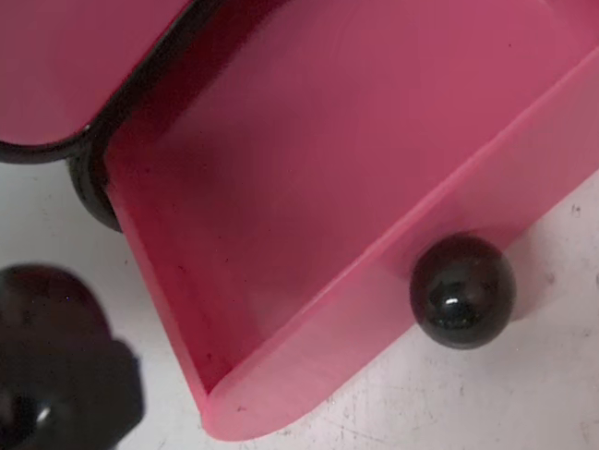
[request] Does the surface at [112, 123] fall at a range of less than 9.8 cm from the camera? Format: JSON
[reply] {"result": false}
[request] how far the surface at [345, 316] from the surface at [112, 123]
(in centimeters) Format: JSON
[reply] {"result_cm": 11.2}
[request] Distance from camera: which is greater, the surface at [361, 9] or the surface at [353, 313]? Format: JSON
[reply] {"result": "surface at [361, 9]"}
[request] Next: the surface at [300, 194] or the surface at [535, 217], which is closer to the camera? Format: JSON
[reply] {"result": "surface at [535, 217]"}
[request] Is it more than 9 cm from the camera to the surface at [345, 316]? Format: JSON
[reply] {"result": true}
[request] What distance is the surface at [553, 139] from the camera at (centimeters)? Format: JSON
[reply] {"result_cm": 17.2}
